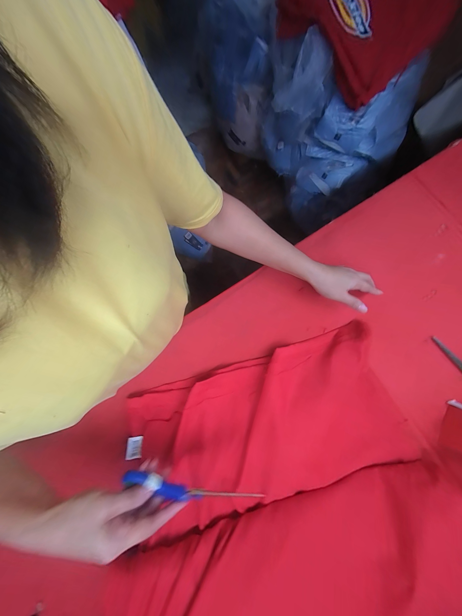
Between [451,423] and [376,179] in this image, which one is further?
[376,179]

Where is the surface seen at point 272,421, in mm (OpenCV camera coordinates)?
(72, 194, 343)

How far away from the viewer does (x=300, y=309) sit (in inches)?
16.53

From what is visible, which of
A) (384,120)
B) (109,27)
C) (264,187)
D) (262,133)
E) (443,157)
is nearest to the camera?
(109,27)

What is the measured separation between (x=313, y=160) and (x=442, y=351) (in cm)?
110.2

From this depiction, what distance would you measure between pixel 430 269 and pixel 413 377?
0.25 m

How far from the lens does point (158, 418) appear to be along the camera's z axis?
360 millimetres

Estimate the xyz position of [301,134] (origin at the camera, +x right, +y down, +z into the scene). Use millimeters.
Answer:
(356, -873, 1008)

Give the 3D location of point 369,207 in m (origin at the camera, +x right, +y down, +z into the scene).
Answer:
(0.332, -0.241, 0.480)

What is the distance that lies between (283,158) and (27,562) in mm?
1674

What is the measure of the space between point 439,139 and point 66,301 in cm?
150.2

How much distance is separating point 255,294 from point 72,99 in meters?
0.35

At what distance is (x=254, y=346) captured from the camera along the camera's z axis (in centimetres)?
39.9

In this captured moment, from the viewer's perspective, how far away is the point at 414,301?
0.44 metres

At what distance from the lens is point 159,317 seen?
10.28 inches

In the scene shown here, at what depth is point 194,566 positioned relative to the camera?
11.11 inches

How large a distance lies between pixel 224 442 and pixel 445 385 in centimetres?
44.9

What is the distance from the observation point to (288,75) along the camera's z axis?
0.92 m

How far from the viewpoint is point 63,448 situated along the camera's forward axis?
31.2cm

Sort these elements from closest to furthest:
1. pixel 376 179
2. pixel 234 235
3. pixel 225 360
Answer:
1. pixel 234 235
2. pixel 225 360
3. pixel 376 179

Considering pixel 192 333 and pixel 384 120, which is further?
pixel 384 120

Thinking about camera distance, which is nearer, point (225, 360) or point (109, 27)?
point (109, 27)

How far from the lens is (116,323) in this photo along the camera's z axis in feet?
0.68
